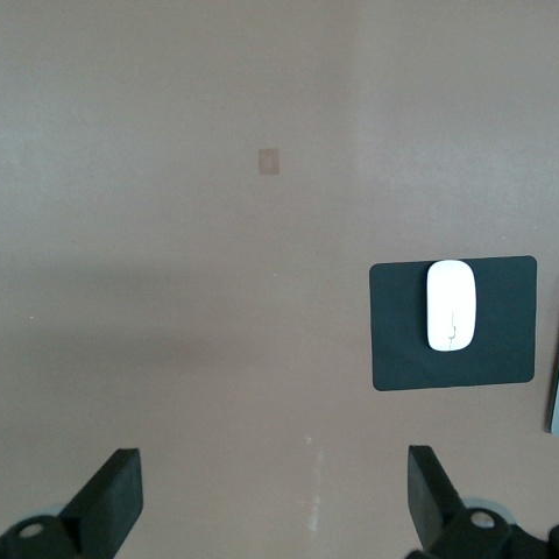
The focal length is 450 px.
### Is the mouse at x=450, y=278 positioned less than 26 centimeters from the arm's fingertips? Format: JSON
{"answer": false}

